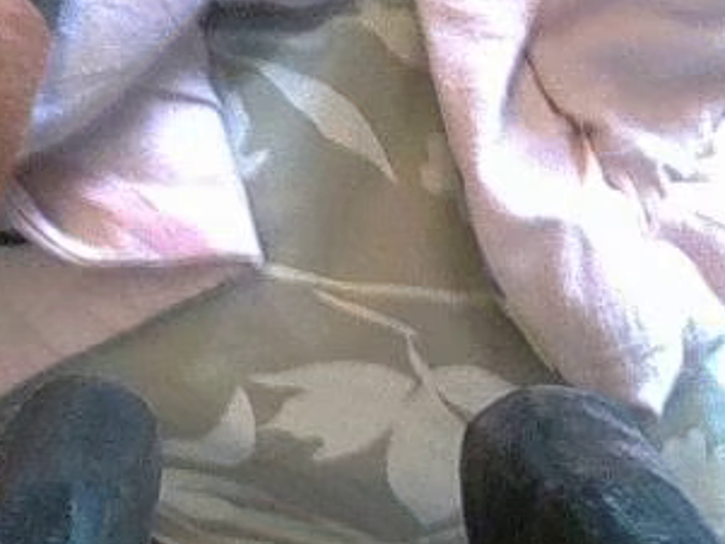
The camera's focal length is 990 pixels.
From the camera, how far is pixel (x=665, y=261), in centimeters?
about 26.6 cm
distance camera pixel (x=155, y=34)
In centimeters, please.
about 23.3 cm
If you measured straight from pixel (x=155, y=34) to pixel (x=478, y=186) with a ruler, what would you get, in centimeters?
about 8.8 cm
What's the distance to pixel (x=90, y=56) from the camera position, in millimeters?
about 222 mm
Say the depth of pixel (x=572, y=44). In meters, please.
about 0.267 m
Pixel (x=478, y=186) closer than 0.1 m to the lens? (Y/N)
N
